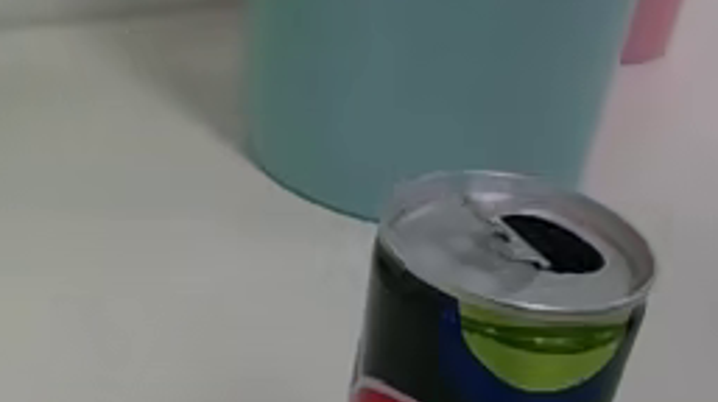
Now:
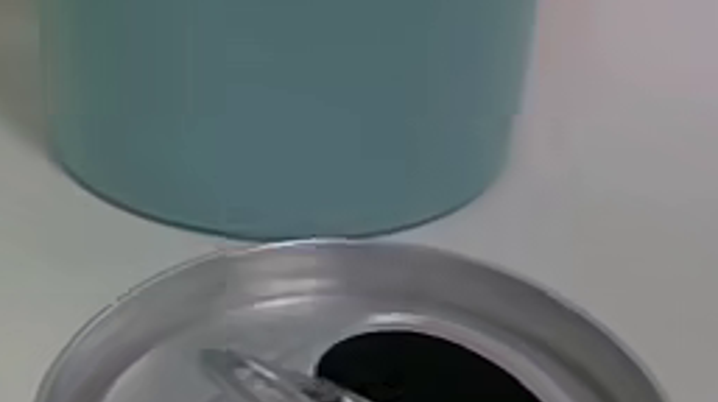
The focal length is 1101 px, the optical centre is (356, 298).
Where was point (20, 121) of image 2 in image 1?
[217, 121]
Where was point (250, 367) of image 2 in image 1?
[467, 213]
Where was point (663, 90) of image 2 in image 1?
[703, 159]
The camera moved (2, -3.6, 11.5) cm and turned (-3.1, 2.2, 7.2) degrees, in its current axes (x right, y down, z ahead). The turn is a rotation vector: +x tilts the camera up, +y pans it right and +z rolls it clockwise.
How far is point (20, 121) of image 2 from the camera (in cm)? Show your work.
Match in image 1: (217, 121)
Lens distortion: small
With the camera's turn undone = (217, 121) rotated by (3.1, -2.2, -7.2) degrees = (147, 80)
Shift in x = 147 - 20 = 127 px
Pixels from centre = 147 - 356 = -209 px
Depth = (focal length * move right - pixels from centre * move ahead) / shift = (1101 * 2 - (-209) * 11.5) / 127 = (2202 - (-2403.5)) / 127 = 4605.5 / 127 = 36.3 cm
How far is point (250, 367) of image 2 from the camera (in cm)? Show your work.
Match in image 1: (467, 213)
Lens distortion: small
With the camera's turn undone = (467, 213) rotated by (3.1, -2.2, -7.2) degrees = (410, 143)
Shift in y = 143 - 367 = -224 px
Pixels from centre = 143 - 298 = -155 px
Depth = (focal length * move down - pixels from centre * move ahead) / shift = (1101 * (-3.6) - (-155) * 11.5) / (-224) = (-3963.6 - (-1782.5)) / (-224) = -2181.1 / (-224) = 9.7 cm
